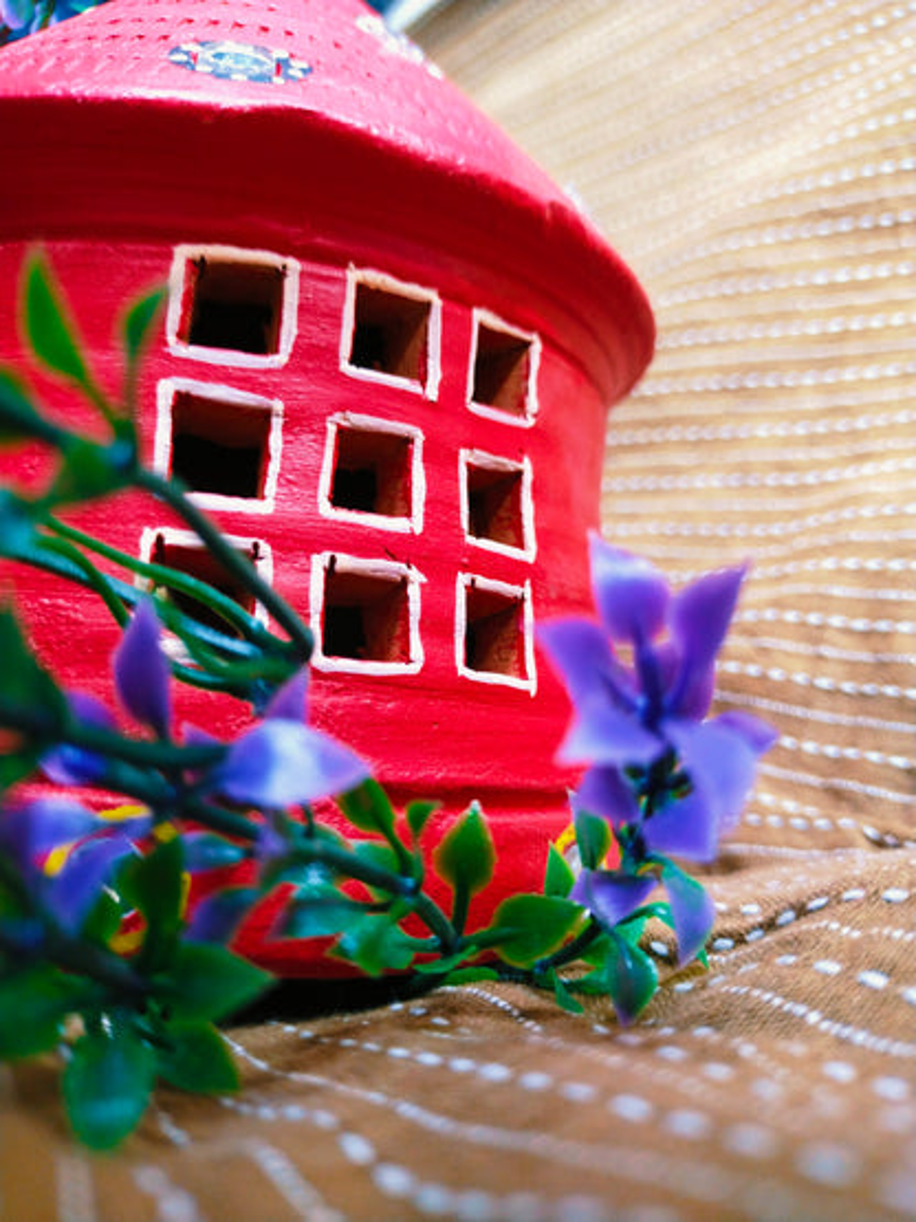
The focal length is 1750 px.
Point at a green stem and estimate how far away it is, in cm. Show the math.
Pixel: (227, 558)
Opposite edges: (142, 467), (311, 650)
Apparent span = sqrt((311 - 142)^2 + (650 - 467)^2) = 249 px
Physical span: about 3.5 cm
Depth = focal length * physical span / apparent span = 1750 * 3.5 / 249 = 24.6 cm
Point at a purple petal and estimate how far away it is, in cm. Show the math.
Pixel: (287, 767)
Opposite edges: (212, 776), (364, 765)
Apparent span = sqrt((364 - 212)^2 + (776 - 765)^2) = 152 px
Physical span: about 2.0 cm
Depth = focal length * physical span / apparent span = 1750 * 2.0 / 152 = 23.0 cm
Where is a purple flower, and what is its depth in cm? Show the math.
Pixel: (655, 707)
Opposite edges: (624, 551), (683, 855)
Apparent span = sqrt((683 - 624)^2 + (855 - 551)^2) = 310 px
Physical span: about 4.4 cm
Depth = focal length * physical span / apparent span = 1750 * 4.4 / 310 = 24.8 cm
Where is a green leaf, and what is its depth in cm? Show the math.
Pixel: (51, 326)
Opposite edges: (29, 258), (93, 397)
Apparent span = sqrt((93 - 29)^2 + (397 - 258)^2) = 153 px
Physical span: about 1.9 cm
Depth = focal length * physical span / apparent span = 1750 * 1.9 / 153 = 21.7 cm
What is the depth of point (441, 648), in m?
0.37
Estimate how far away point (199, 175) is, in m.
0.36
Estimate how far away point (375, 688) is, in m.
0.36
